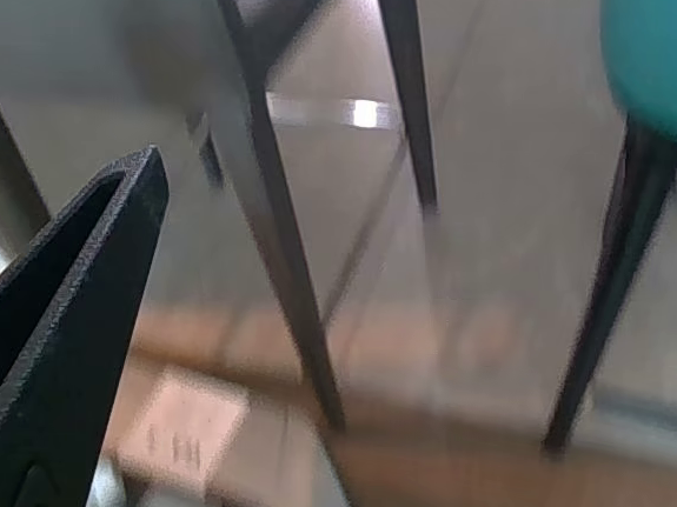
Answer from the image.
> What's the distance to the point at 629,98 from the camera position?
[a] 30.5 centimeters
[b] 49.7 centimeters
[b] 49.7 centimeters
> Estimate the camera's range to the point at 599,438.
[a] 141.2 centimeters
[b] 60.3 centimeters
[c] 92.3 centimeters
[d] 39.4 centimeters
[c] 92.3 centimeters
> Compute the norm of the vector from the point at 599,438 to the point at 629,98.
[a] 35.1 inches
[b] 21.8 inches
[b] 21.8 inches
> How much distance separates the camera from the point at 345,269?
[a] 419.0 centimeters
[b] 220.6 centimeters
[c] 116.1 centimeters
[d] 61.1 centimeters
[c] 116.1 centimeters
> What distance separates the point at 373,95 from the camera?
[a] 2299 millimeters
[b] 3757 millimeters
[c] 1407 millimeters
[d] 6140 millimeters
[c] 1407 millimeters
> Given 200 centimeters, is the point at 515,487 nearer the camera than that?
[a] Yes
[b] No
[a] Yes
